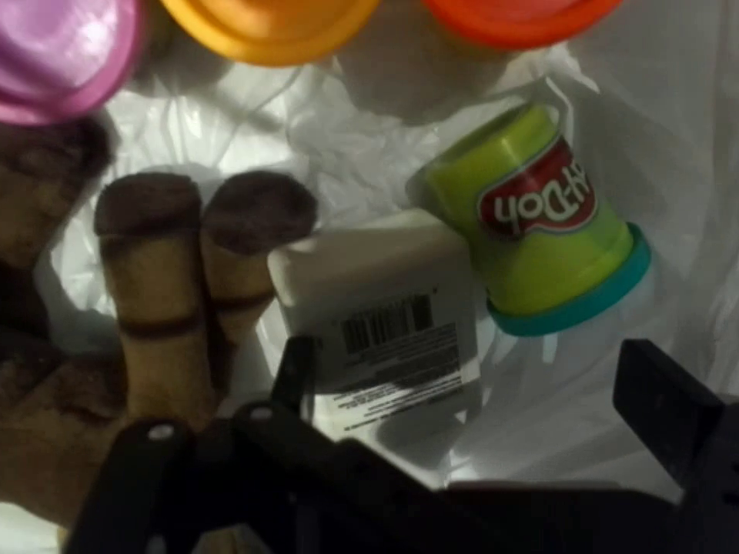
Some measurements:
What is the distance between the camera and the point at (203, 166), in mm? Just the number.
174

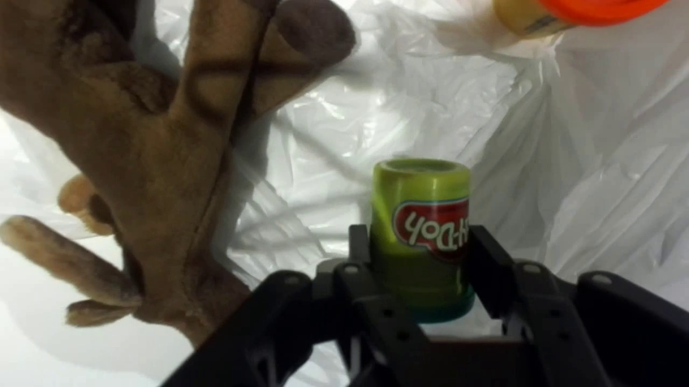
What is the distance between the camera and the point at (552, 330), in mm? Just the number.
90

